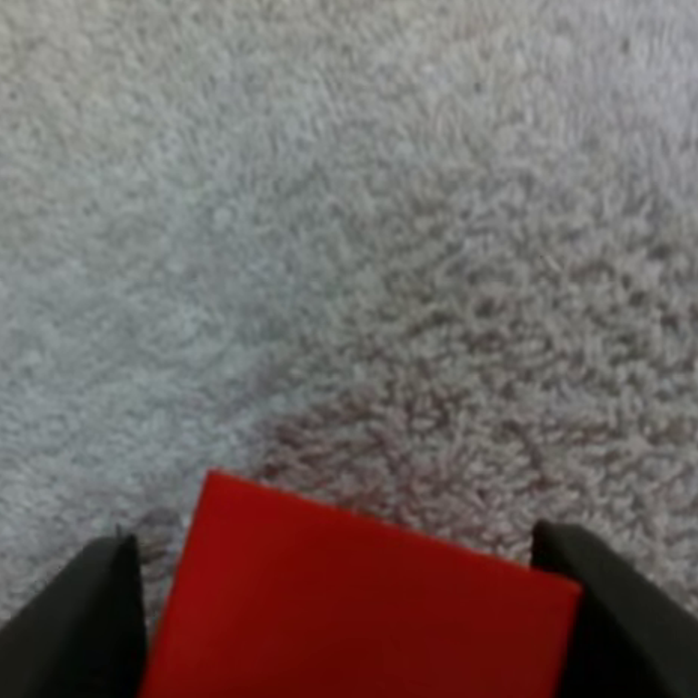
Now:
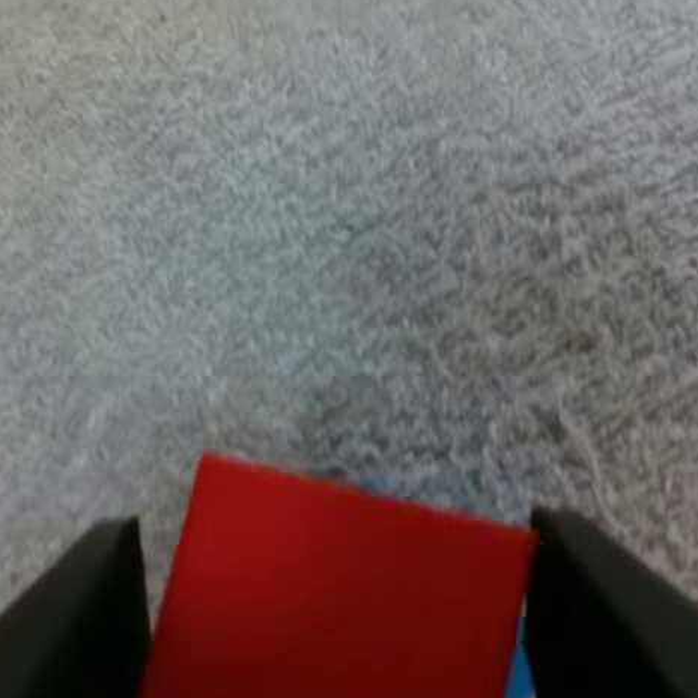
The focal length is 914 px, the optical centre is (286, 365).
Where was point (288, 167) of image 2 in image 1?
[635, 322]
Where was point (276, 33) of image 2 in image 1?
[637, 133]
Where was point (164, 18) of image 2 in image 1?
[482, 87]
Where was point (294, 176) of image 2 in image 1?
[642, 337]
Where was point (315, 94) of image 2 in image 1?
[684, 225]
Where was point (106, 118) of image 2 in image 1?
[383, 211]
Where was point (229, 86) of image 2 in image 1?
[563, 195]
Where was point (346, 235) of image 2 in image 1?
out of view
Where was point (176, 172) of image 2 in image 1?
[474, 303]
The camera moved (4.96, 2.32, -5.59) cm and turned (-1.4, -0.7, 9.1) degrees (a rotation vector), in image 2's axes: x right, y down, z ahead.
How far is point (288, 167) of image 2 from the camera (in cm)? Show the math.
Match in image 1: (635, 322)
Lens distortion: small
Corrected for the turn = (635, 322) rotated by (1.4, 0.7, -9.1) degrees = (636, 243)
Disparity in x = 636 − 288 = 348 px
Pixels from centre = 636 − 286 = 350 px
Depth = (focal length × move right − pixels from centre × move ahead) ÷ disparity = (914 × 4.96 − 350 × (-5.59)) ÷ 348 = (4533.44 − (-1956.5)) ÷ 348 = 6489.94 ÷ 348 = 18.6 cm
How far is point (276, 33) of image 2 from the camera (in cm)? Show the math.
Match in image 1: (637, 133)
Lens distortion: small
Corrected for the turn = (637, 133) rotated by (1.4, 0.7, -9.1) degrees = (609, 54)
Disparity in x = 609 − 276 = 333 px
Pixels from centre = 609 − 286 = 323 px
Depth = (focal length × move right − pixels from centre × move ahead) ÷ disparity = (914 × 4.96 − 323 × (-5.59)) ÷ 333 = (4533.44 − (-1805.57)) ÷ 333 = 6339.01 ÷ 333 = 19.0 cm
